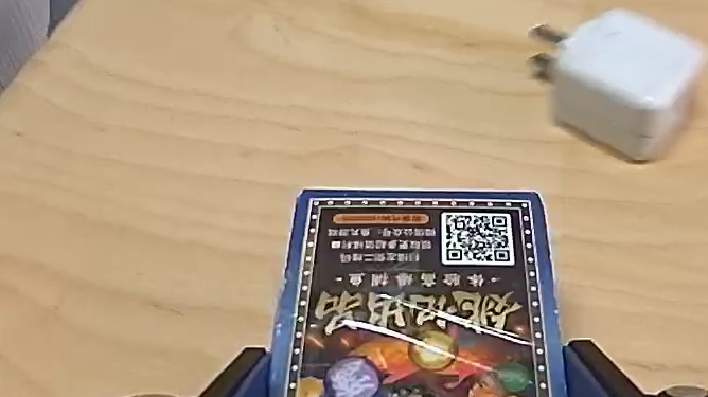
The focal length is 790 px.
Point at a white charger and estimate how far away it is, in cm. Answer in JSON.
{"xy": [622, 78], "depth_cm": 23.7}
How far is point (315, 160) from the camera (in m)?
0.27
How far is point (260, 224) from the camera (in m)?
0.25
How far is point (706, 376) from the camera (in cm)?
20.2
